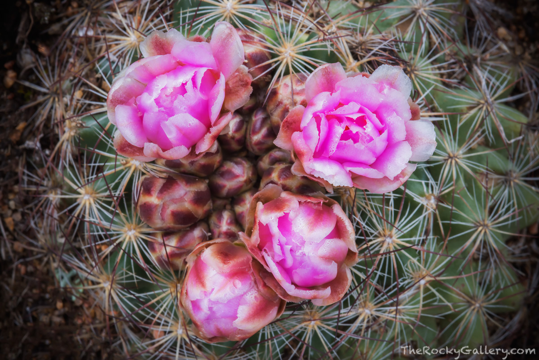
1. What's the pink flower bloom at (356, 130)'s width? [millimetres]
roughly 24 millimetres
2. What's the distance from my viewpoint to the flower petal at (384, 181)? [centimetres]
roughly 8.6 centimetres
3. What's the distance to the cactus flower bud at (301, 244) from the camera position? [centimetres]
roughly 8.5 centimetres
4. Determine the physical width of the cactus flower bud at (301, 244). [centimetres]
roughly 1.7 centimetres
